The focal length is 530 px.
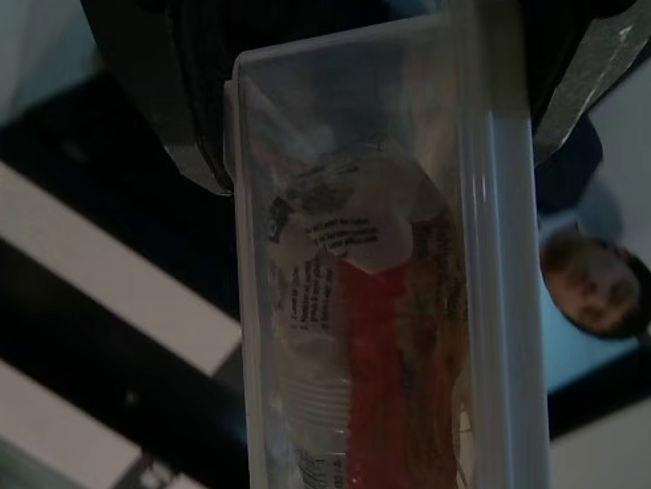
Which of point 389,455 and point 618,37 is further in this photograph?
point 389,455

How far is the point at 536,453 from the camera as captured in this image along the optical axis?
0.08m

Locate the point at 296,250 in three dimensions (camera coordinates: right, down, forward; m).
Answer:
(-0.006, 0.001, 0.101)

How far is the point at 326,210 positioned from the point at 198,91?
0.101ft

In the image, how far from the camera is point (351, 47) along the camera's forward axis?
90mm

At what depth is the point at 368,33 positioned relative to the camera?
9.4 cm

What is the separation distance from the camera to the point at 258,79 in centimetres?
9.2

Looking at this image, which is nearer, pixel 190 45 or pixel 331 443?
pixel 190 45

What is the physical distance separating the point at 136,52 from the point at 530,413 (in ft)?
0.26

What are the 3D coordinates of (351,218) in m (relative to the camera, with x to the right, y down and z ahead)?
(0.005, -0.005, 0.095)

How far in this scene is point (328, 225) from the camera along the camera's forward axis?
0.10 m

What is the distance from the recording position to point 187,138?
0.09 meters

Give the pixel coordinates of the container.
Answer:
(383, 303)

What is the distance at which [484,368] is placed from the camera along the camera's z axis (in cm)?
8.8

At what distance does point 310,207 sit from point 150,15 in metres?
0.04

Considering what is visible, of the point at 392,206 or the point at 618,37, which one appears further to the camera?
the point at 392,206

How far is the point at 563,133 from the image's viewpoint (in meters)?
0.09
